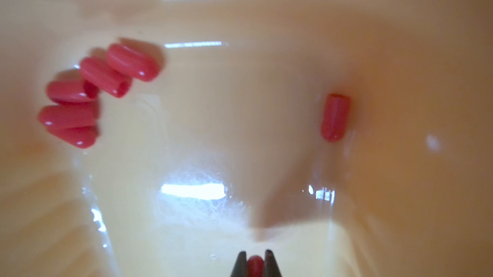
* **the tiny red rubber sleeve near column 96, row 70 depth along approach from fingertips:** 2.4 cm.
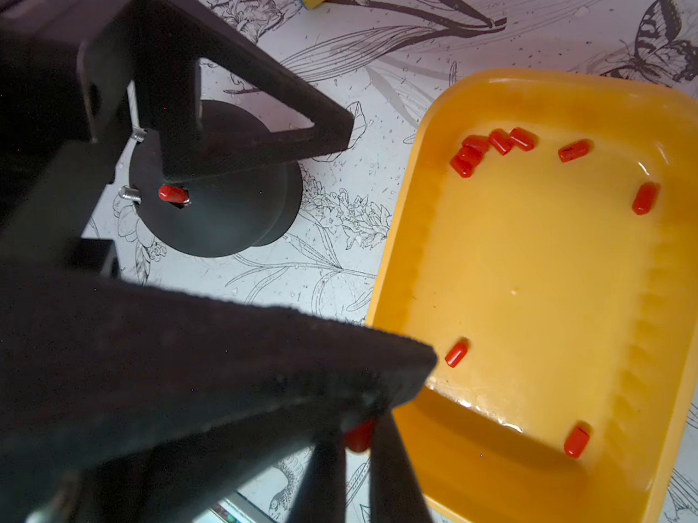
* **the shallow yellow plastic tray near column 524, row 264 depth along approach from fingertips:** 16.3 cm.
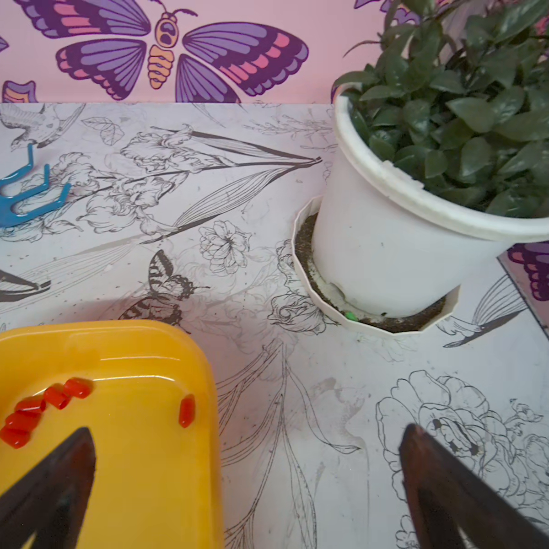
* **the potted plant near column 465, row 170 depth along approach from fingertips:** 10.9 cm.
